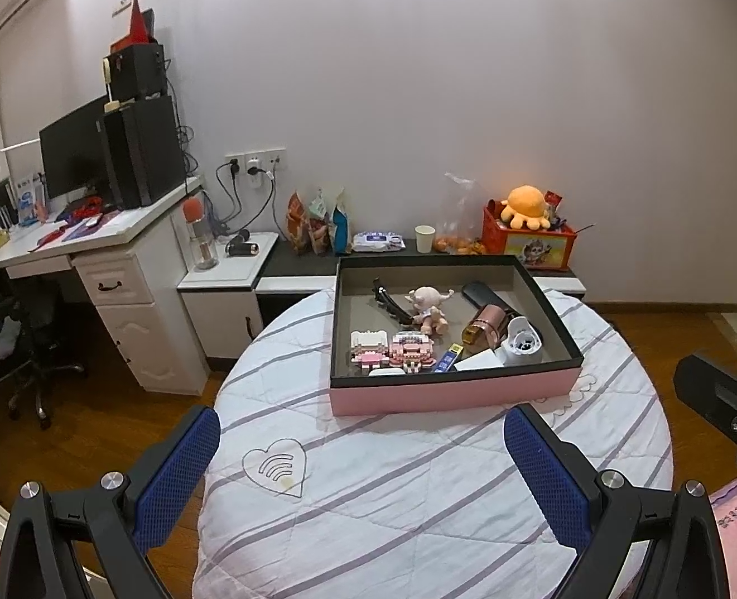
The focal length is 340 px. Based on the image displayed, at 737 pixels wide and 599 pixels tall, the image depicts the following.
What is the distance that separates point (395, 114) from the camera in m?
1.101

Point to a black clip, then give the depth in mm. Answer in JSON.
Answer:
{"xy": [389, 303], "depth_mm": 476}

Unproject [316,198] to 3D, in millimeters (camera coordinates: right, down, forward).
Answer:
(-199, -387, 1267)

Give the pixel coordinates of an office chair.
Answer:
(27, 353)

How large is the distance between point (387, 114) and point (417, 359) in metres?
1.021

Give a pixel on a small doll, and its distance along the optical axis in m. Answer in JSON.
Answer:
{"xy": [427, 306], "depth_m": 0.453}

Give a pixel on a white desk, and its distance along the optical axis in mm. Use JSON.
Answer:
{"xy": [87, 252], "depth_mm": 820}

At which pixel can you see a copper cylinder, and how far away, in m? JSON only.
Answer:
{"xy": [485, 324], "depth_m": 0.393}

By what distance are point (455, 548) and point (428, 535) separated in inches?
1.06

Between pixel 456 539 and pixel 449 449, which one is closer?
pixel 456 539

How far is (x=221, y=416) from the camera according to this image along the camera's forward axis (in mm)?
345

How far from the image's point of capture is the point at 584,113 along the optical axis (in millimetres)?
1017

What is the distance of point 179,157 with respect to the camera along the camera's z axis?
1.086 m

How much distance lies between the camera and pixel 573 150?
111.4cm

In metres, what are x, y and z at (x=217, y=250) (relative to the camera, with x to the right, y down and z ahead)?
(-0.590, -0.193, 1.253)

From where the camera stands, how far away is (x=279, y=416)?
345 mm

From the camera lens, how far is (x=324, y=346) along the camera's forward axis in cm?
43.8

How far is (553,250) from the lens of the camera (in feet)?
3.718

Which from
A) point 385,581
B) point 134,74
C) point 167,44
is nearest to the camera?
point 385,581

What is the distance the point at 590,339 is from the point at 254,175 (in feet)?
4.069

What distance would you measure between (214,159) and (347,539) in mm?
1373

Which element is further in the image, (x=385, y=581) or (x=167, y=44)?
(x=167, y=44)

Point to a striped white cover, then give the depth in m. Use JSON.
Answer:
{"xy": [423, 498], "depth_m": 0.269}
